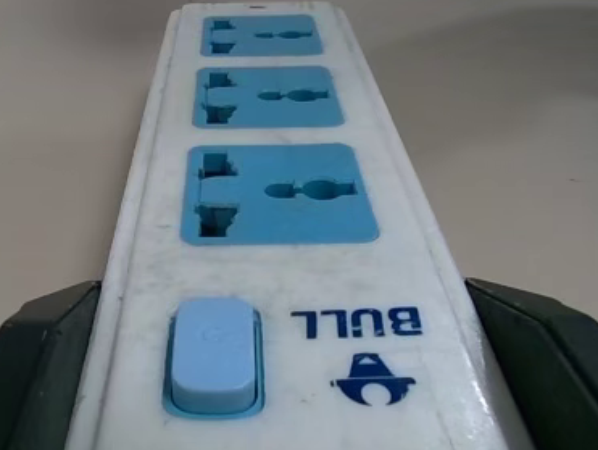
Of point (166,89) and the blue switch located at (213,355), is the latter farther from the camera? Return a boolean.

false

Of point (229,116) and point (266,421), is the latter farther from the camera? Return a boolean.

false

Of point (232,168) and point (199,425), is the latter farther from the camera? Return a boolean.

false

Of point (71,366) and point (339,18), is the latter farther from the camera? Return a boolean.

true

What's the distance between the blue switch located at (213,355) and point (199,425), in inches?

0.3 inches

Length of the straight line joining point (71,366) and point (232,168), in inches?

2.4 inches

